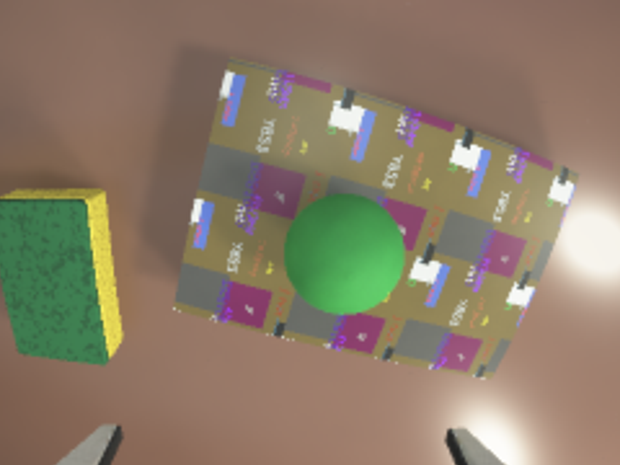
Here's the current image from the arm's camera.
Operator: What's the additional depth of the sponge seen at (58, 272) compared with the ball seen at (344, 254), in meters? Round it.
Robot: 0.05
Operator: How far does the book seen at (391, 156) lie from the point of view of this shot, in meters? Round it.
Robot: 0.23
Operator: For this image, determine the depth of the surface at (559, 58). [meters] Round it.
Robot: 0.24
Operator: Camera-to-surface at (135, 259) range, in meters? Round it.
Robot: 0.27
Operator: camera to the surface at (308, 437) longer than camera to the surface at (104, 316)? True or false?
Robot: True
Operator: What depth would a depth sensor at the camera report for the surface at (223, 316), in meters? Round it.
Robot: 0.25
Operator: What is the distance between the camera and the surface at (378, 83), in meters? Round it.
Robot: 0.24
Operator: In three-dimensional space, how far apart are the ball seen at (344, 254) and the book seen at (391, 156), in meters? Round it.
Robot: 0.07
